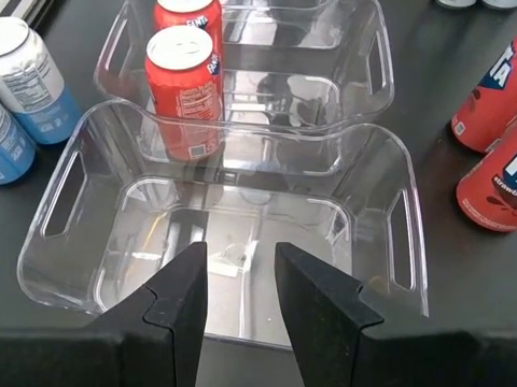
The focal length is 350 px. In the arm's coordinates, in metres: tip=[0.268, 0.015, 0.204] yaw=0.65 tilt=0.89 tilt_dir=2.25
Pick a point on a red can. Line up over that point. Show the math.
Red can: at (515, 89)
Where the gripper would land: (237, 350)
Gap right in the image ≈ 0.249 m
Gap up in the image ≈ 0.199 m
Image right, in the arm's axes = (cos(yaw), sin(yaw)) = (cos(0.65), sin(0.65)) = (0.796, 0.605)
Image up, in the arm's axes = (-sin(yaw), cos(yaw)) = (-0.605, 0.796)
Move = gap right × image right + gap up × image up = 0.249 × (0.796, 0.605) + 0.199 × (-0.605, 0.796) = (0.078, 0.309) m
Goal = tip + move = (0.268, 0.015) + (0.078, 0.309) = (0.346, 0.324) m
Distance to move = √(0.078² + 0.309²) = 0.319 m
Lined up already (within 0.02 m)? 0.319 ≥ 0.02, so no
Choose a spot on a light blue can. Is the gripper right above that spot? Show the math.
Light blue can: at (12, 59)
Where the gripper would land: (237, 350)
Gap right in the image ≈ -0.193 m
Gap up in the image ≈ 0.219 m
Image right, in the arm's axes = (cos(yaw), sin(yaw)) = (cos(0.65), sin(0.65)) = (0.796, 0.605)
Image up, in the arm's axes = (-sin(yaw), cos(yaw)) = (-0.605, 0.796)
Move = gap right × image right + gap up × image up = -0.193 × (0.796, 0.605) + 0.219 × (-0.605, 0.796) = (-0.286, 0.058) m
Goal = tip + move = (0.268, 0.015) + (-0.286, 0.058) = (-0.018, 0.073) m
Distance to move = √((-0.286)² + 0.058²) = 0.292 m
Lined up (within 0.02 m)? 0.292 ≥ 0.02, so no
